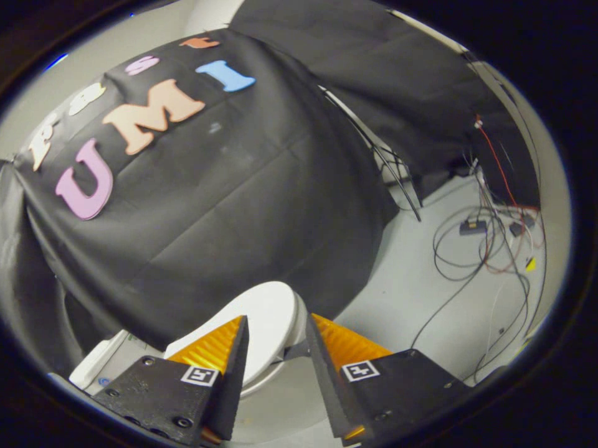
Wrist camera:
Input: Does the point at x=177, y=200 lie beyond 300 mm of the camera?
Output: yes
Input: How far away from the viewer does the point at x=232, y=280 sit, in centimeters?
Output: 59.0 cm
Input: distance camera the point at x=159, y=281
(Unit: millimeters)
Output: 503 mm
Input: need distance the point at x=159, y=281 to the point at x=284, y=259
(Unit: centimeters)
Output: 43.1 cm
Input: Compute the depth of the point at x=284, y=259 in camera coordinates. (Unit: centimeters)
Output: 65.5 cm
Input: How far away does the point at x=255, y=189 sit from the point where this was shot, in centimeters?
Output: 62.5 cm
